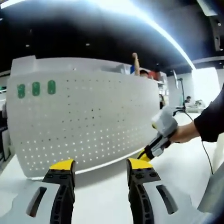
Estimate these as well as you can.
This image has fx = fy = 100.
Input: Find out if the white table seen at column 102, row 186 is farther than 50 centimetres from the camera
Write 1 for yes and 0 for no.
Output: 0
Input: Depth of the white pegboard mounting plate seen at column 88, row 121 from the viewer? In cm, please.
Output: Around 32.5 centimetres
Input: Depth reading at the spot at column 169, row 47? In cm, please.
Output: Around 250.0 centimetres
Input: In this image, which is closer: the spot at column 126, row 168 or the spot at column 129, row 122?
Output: The spot at column 126, row 168
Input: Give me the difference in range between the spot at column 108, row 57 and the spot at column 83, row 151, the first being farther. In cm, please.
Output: Around 257.9 centimetres
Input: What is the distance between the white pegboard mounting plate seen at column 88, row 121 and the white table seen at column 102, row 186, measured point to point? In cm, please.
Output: Around 22.2 centimetres
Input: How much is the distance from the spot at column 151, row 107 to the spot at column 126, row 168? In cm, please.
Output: Around 33.3 centimetres
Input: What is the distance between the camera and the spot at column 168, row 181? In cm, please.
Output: Around 21.6 centimetres
